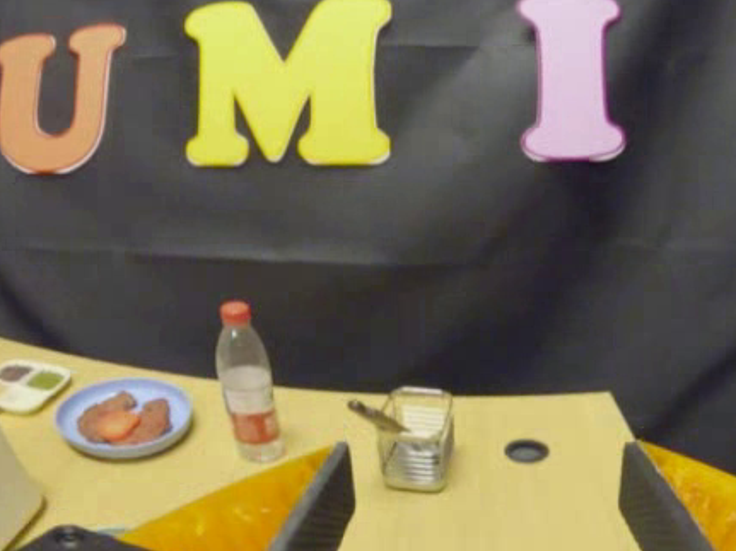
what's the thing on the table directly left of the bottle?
It's a blue plate with brown and reddish food on it.
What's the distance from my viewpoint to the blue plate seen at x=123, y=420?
68.8 centimetres
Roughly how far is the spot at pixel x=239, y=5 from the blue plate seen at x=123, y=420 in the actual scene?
75.8 centimetres
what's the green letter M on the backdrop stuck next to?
The M is yellow, not green, and it sits between the orange U and the pink I.
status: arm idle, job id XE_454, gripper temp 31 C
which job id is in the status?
XE_454
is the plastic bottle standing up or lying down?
It's standing upright on the table.
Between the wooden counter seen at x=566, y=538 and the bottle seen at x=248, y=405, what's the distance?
38.6 centimetres
